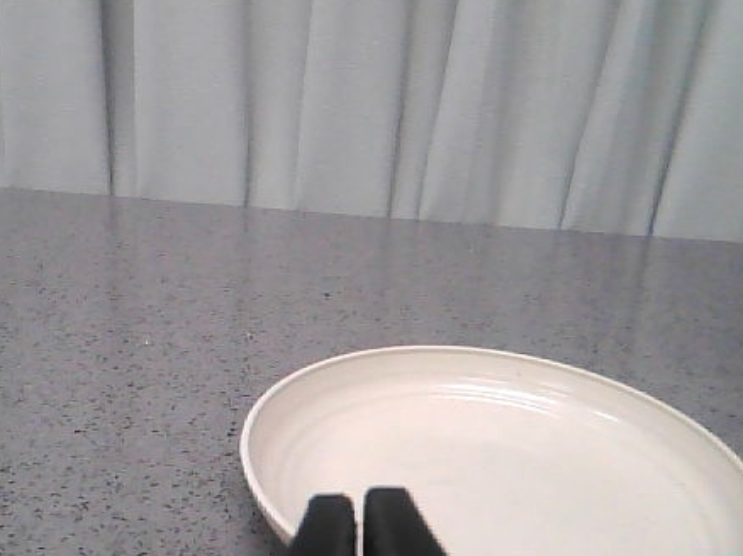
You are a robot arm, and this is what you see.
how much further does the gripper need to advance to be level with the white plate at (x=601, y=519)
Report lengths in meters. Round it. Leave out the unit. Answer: 0.17
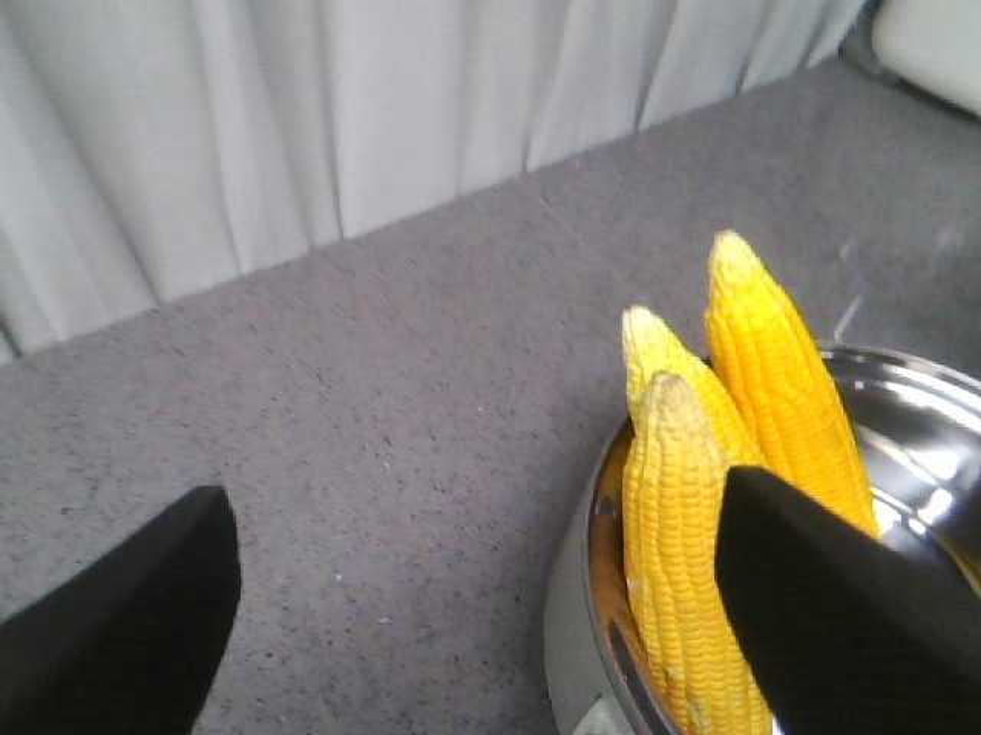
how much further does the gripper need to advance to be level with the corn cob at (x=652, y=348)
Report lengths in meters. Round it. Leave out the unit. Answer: 0.19
